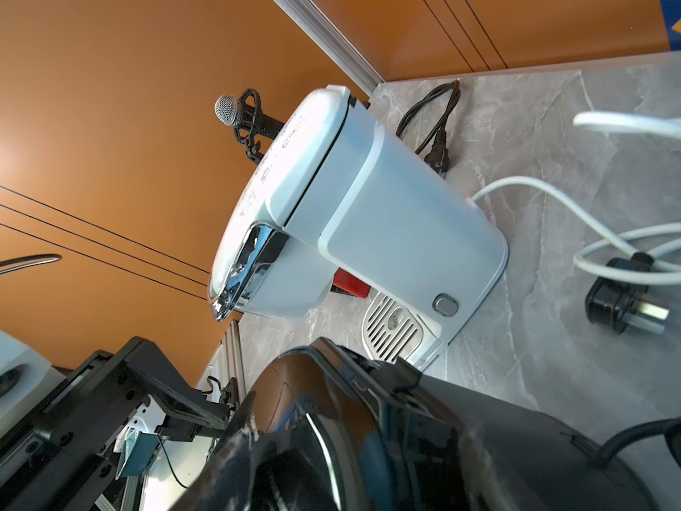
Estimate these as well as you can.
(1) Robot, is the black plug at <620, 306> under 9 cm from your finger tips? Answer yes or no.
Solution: No
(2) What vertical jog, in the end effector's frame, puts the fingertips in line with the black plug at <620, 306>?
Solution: 2.9 cm down
